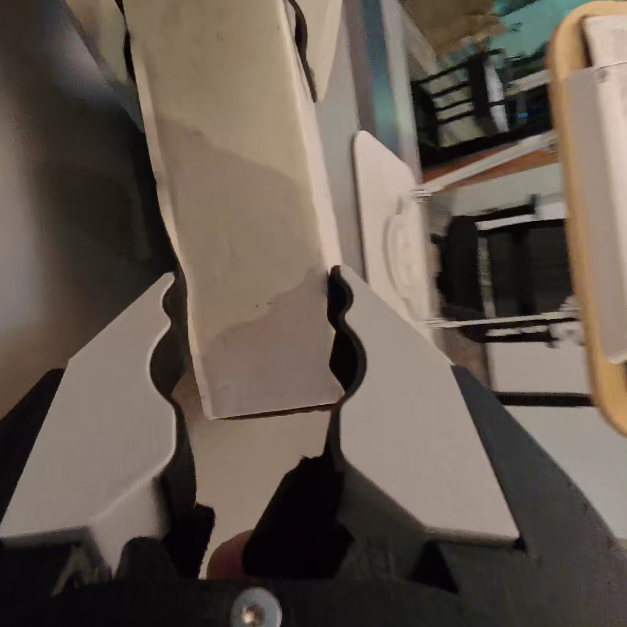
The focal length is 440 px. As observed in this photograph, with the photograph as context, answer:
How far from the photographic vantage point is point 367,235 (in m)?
0.40

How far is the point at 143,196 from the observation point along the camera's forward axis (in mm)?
190

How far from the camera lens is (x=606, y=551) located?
66 millimetres

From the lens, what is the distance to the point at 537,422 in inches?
168.48

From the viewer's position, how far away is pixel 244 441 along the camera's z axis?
0.758 feet

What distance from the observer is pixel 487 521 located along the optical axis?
0.07 metres

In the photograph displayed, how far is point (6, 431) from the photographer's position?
6.9cm

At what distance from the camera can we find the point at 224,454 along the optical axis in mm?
217

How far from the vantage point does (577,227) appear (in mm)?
351
